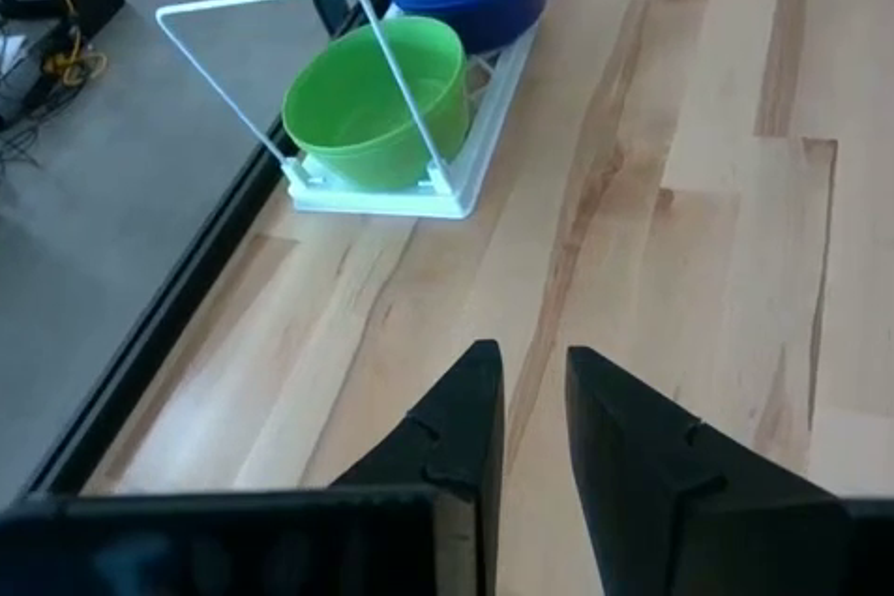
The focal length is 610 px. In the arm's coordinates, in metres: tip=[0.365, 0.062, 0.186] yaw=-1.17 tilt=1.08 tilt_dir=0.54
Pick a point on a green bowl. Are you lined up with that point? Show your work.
Green bowl: pixel (347, 117)
Spot straight below the gripper: (623, 593)
Offset right in the image: about -0.142 m
Offset up in the image: about 0.297 m
Image right, in the arm's axes = (cos(yaw), sin(yaw)) = (cos(-1.17), sin(-1.17)) = (0.390, -0.921)
Image up, in the arm's axes = (-sin(yaw), cos(yaw)) = (0.921, 0.390)
Move = offset right * image right + offset up * image up = -0.142 * (0.390, -0.921) + 0.297 * (0.921, 0.390) = (0.218, 0.247) m
Target = tip + move = (0.365, 0.062) + (0.218, 0.247) = (0.583, 0.309) m
Distance to move = sqrt(0.218^2 + 0.247^2) = 0.329 m
Lined up (within 0.02 m)? 0.329 >= 0.02, so no
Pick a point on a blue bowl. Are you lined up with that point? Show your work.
Blue bowl: pixel (488, 4)
Spot straight below the gripper: (623, 593)
Offset right in the image: about -0.031 m
Offset up in the image: about 0.334 m
Image right, in the arm's axes = (cos(yaw), sin(yaw)) = (cos(-1.17), sin(-1.17)) = (0.390, -0.921)
Image up, in the arm's axes = (-sin(yaw), cos(yaw)) = (0.921, 0.390)
Move = offset right * image right + offset up * image up = -0.031 * (0.390, -0.921) + 0.334 * (0.921, 0.390) = (0.296, 0.159) m
Target = tip + move = (0.365, 0.062) + (0.296, 0.159) = (0.661, 0.221) m
Distance to move = sqrt(0.296^2 + 0.159^2) = 0.336 m
Lined up (within 0.02 m)? 0.336 >= 0.02, so no
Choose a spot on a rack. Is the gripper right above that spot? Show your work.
Rack: pixel (443, 199)
Spot straight below the gripper: (623, 593)
Offset right in the image: about -0.074 m
Offset up in the image: about 0.214 m
Image right, in the arm's axes = (cos(yaw), sin(yaw)) = (cos(-1.17), sin(-1.17)) = (0.390, -0.921)
Image up, in the arm's axes = (-sin(yaw), cos(yaw)) = (0.921, 0.390)
Move = offset right * image right + offset up * image up = -0.074 * (0.390, -0.921) + 0.214 * (0.921, 0.390) = (0.168, 0.152) m
Target = tip + move = (0.365, 0.062) + (0.168, 0.152) = (0.533, 0.214) m
Distance to move = sqrt(0.168^2 + 0.152^2) = 0.227 m
Lined up (within 0.02 m)? 0.227 >= 0.02, so no
